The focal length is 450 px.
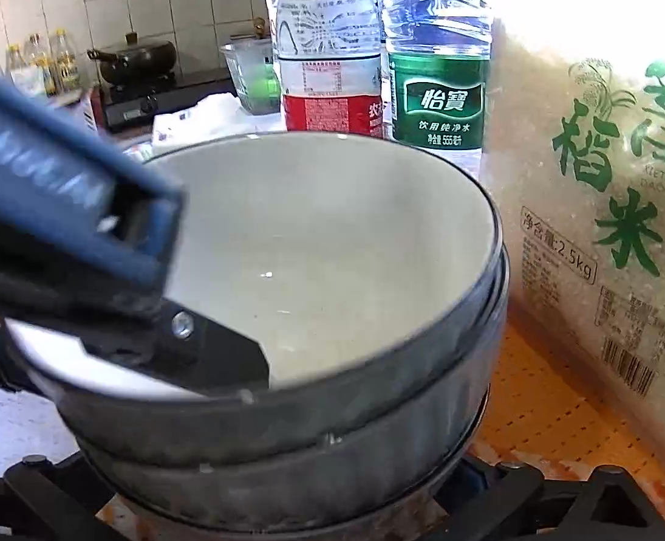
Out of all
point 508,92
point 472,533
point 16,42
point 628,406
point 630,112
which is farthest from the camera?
point 16,42

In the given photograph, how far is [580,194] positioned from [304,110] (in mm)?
186

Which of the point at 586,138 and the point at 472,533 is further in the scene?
the point at 586,138

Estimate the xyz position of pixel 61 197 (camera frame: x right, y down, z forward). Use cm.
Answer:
(-3.7, -1.1, 5.5)

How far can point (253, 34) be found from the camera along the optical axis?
1.366m

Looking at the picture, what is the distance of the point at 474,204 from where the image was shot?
4.51 inches

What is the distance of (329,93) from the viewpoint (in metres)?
0.270

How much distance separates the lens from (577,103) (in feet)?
0.471

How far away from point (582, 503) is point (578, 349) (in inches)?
5.17

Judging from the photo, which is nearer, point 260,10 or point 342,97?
point 342,97

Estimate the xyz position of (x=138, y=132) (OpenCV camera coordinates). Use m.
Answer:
(-0.553, -0.423, 1.204)

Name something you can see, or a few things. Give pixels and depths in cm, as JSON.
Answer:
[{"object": "top bowl", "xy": [328, 317], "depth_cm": 16.1}]

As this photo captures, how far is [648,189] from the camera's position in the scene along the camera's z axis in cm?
12.2

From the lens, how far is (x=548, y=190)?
0.544ft

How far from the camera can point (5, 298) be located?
5.9 cm

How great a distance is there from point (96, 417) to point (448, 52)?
25.4cm

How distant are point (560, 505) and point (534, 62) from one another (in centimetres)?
16.4

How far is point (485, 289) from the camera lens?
0.295ft
